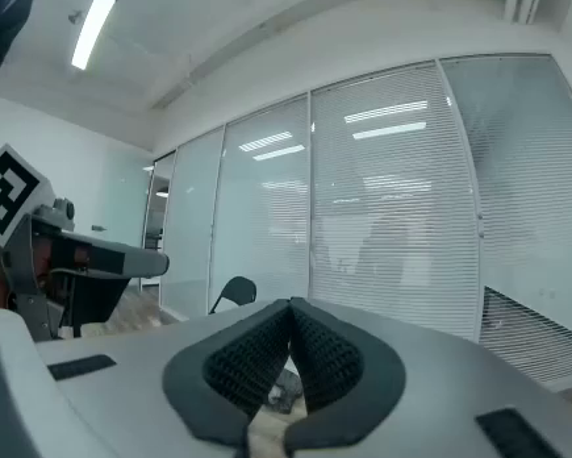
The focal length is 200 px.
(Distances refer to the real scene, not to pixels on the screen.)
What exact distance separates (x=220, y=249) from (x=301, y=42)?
2.533 meters

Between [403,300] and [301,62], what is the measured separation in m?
2.377

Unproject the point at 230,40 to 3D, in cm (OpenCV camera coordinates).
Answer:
(-78.6, -250.7, 193.0)

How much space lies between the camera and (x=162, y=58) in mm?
2146

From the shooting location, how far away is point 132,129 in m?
3.187

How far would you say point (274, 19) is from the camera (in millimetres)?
1693

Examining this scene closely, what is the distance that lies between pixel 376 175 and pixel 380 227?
0.361 metres

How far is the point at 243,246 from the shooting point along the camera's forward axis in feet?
6.162

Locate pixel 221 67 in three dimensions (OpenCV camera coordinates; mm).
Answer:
(-1092, -2589, 2540)

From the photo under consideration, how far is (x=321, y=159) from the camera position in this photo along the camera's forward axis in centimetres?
151.2

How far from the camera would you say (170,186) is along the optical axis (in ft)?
9.369

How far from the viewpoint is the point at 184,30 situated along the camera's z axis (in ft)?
5.698

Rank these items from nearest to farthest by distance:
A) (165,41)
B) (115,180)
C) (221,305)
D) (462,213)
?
(462,213), (221,305), (165,41), (115,180)

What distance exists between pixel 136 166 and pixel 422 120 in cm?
457.0

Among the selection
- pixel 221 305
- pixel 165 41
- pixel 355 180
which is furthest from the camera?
pixel 165 41

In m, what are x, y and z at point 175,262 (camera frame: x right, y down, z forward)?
(-1.492, 0.481, 2.534)

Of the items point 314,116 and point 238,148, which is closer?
point 314,116

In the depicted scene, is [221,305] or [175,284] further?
[175,284]

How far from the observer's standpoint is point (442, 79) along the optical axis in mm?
975

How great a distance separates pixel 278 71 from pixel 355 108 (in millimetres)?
1157

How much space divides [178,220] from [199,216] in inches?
20.82

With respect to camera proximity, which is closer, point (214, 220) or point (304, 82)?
point (304, 82)

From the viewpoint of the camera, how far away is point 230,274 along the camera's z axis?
76.54 inches
